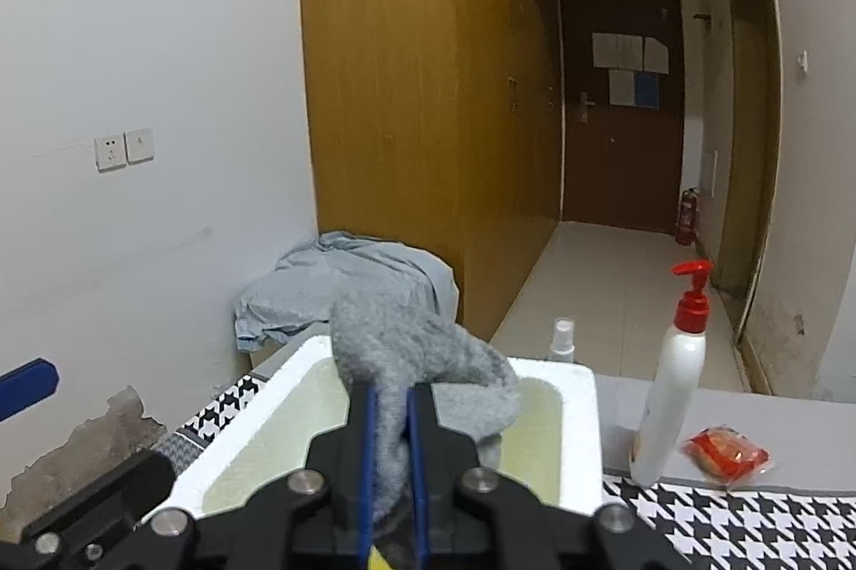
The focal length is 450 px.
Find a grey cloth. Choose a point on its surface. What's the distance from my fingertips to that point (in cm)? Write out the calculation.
Where the fingertips would meet: at (393, 402), depth ≈ 12.9 cm
Grey cloth: at (326, 268), depth ≈ 146.7 cm
Ahead = object depth − fingertip depth = 146.7 − 12.9 = 133.8 cm
Right of the fingertips ≈ -21.2 cm
Down from the fingertips ≈ -7.3 cm
Distance = √(ahead² + right² + down²) = √(133.8² + (-21.2)² + (-7.3)²) = 135.7 cm
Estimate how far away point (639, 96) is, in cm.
296.1
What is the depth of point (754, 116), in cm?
176.6
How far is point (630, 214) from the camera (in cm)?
335.2
